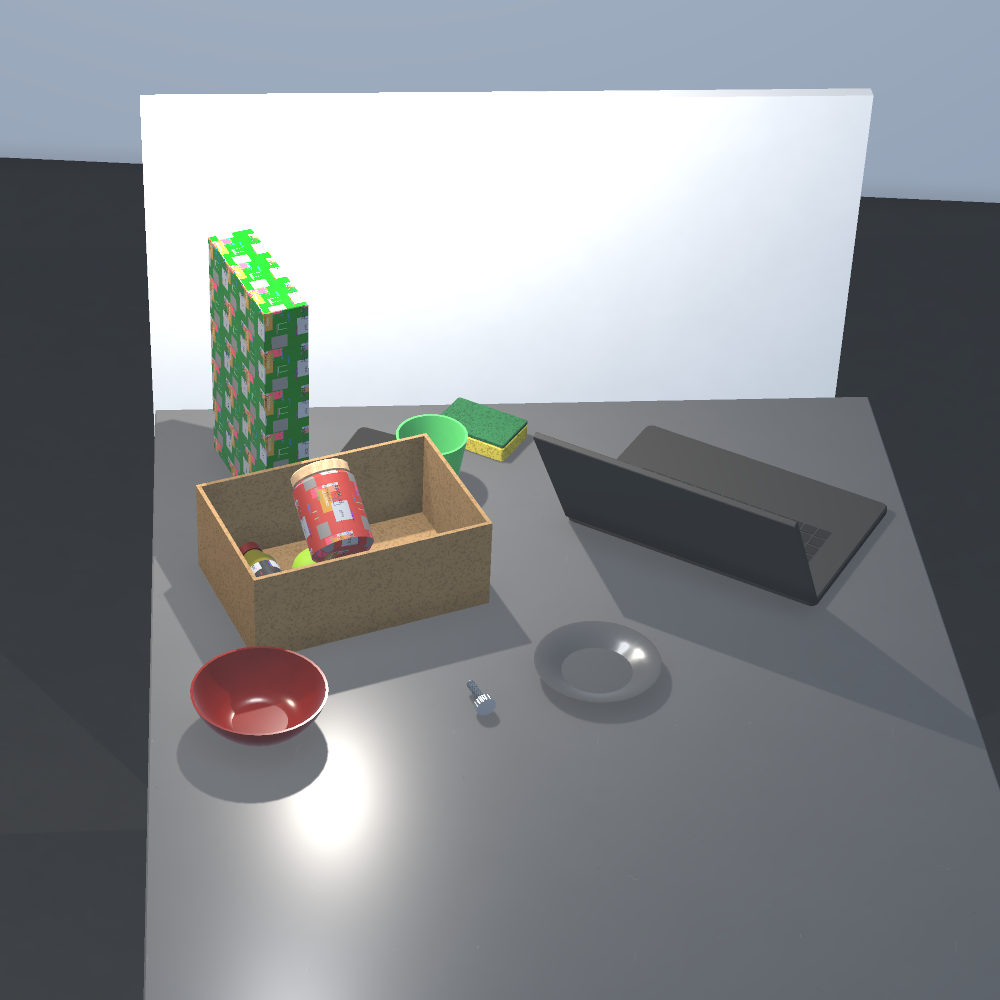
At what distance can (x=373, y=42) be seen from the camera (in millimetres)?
5875

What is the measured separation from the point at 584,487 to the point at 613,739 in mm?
360

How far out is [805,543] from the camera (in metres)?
3.530

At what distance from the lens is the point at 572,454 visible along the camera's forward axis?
337.4cm

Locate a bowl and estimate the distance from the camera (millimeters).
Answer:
(259, 695), 3267 millimeters

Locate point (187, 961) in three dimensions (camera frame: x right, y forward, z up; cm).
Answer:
(-32.3, 293.2, -47.7)

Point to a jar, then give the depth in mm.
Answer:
(330, 510), 3332 mm

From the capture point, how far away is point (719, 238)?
3906 mm

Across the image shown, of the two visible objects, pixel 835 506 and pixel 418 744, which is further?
pixel 835 506

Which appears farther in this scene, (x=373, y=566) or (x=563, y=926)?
(x=373, y=566)

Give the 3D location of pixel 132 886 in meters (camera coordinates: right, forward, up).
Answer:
(-0.557, 4.298, -0.585)

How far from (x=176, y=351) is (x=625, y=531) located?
777 mm

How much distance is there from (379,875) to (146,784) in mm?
1503

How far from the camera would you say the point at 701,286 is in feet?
12.960

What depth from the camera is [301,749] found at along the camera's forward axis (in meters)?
3.203

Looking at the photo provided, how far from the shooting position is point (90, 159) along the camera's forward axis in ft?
19.875

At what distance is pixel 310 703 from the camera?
3.237 metres

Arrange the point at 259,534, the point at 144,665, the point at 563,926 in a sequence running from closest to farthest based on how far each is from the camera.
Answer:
the point at 563,926 < the point at 259,534 < the point at 144,665

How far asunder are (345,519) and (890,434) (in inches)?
87.22
